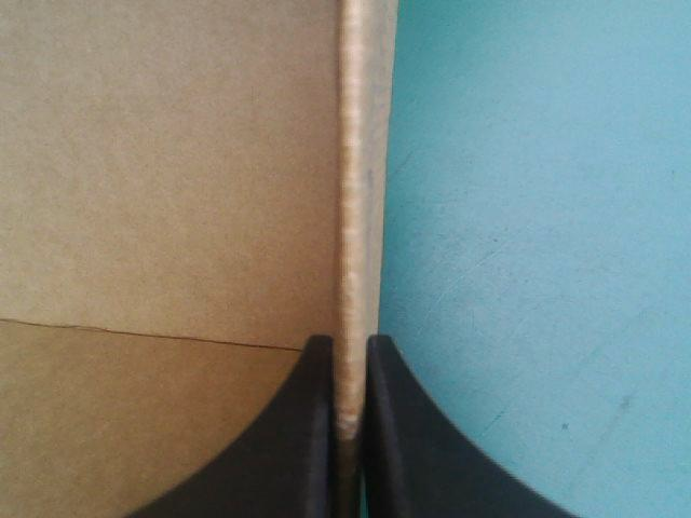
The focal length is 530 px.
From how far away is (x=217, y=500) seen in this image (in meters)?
0.06

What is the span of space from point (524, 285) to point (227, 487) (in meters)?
0.30

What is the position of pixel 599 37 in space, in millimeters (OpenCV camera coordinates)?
(171, -132, 361)

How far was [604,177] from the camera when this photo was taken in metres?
0.34

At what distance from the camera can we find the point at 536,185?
0.35 meters

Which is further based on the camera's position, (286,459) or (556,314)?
(556,314)

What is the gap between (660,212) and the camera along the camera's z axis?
335 millimetres

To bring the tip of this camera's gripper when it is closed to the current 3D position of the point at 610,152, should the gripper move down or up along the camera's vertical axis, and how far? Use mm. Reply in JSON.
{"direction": "up", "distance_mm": 84}

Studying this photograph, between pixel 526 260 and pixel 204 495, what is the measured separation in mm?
306

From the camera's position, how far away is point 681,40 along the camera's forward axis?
1.160 feet

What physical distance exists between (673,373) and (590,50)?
0.21 meters

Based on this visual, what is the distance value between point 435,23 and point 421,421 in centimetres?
34.9

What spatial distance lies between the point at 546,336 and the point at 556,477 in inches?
3.16

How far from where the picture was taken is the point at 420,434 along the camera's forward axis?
80mm

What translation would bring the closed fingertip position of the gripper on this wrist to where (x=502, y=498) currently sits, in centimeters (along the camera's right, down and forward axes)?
(1.7, -0.1, -5.9)

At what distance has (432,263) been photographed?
346mm

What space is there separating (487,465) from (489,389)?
0.888 ft

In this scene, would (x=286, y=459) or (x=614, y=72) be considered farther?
(x=614, y=72)

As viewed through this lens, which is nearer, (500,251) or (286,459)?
(286,459)

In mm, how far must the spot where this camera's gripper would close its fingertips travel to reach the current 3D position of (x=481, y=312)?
230

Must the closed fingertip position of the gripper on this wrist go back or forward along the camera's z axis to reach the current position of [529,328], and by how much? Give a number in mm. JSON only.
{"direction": "forward", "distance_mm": 208}

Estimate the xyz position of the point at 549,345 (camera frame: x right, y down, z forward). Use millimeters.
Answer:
(125, 68, 327)

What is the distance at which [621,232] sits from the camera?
33.5 cm

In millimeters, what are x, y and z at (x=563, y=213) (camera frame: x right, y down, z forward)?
(139, -13, 342)

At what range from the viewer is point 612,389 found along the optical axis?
318mm
